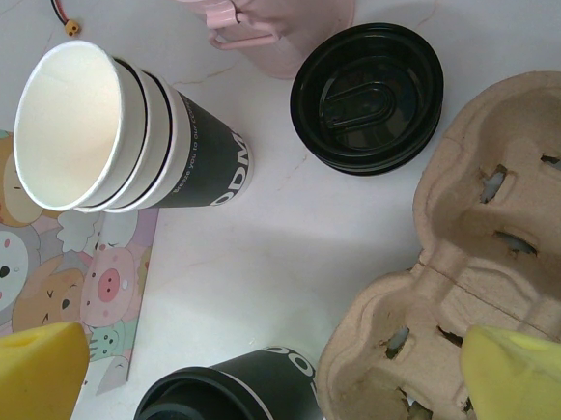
If the gripper sweeps from the far left of the camera view to the far right, does it pass the brown cardboard carrier before or after passing its current position?
after

If the photo were cut vertically halfway between the brown cardboard carrier and the black lid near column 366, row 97, would the black lid be on the left or right piece?
left

If the gripper slid straight sideways into the black lid, which side of the black lid, as the camera sees it, would not take the hit, right or left?
right

If this photo were rotated 180 degrees, which would then sit nearer the bottom edge, the brown cardboard carrier or the black lid?
the black lid

